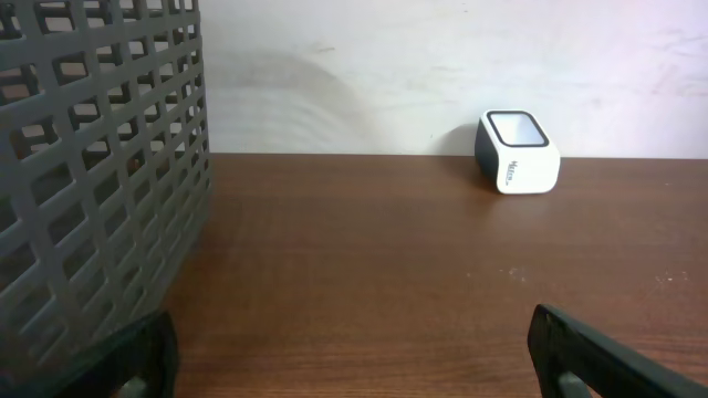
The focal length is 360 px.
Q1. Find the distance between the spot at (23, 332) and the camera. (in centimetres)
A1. 15.5 cm

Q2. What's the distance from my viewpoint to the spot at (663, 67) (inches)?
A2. 22.0 in

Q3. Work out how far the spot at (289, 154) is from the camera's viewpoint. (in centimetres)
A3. 61.5 cm

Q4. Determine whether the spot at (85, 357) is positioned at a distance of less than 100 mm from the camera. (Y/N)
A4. Y

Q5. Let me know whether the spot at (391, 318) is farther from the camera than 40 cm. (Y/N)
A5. N

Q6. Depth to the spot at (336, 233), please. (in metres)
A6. 0.418 m

